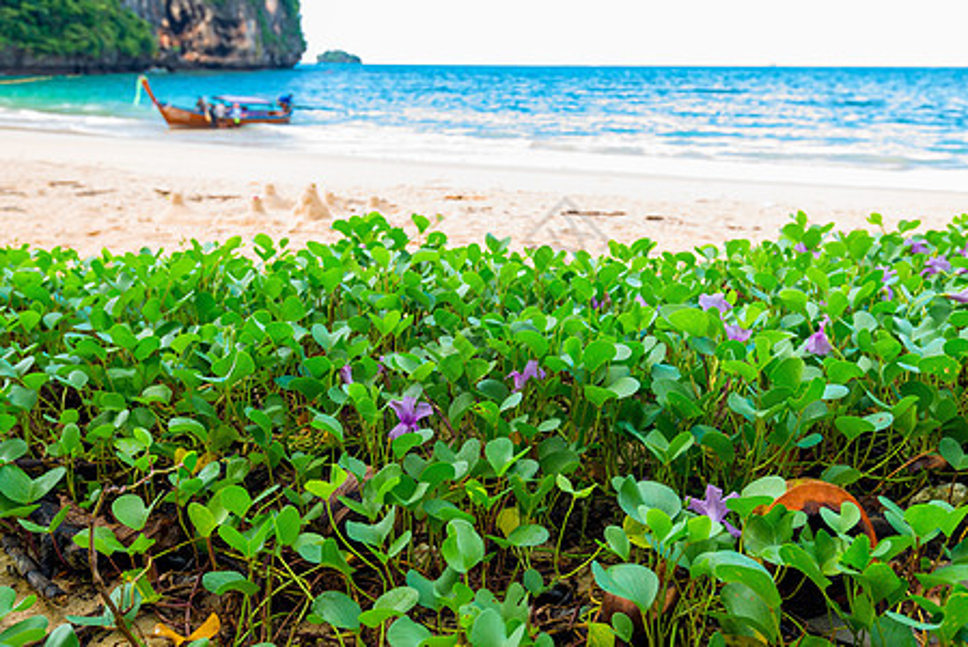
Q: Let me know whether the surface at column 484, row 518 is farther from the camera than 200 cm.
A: no
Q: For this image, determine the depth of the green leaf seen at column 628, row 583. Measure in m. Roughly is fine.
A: approx. 0.90 m
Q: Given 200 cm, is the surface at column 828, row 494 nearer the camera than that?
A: yes
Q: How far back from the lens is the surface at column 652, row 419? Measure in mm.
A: approx. 989 mm
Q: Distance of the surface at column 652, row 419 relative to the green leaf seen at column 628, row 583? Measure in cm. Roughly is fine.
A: approx. 17 cm
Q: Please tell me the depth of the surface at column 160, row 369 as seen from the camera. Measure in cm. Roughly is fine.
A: approx. 102 cm
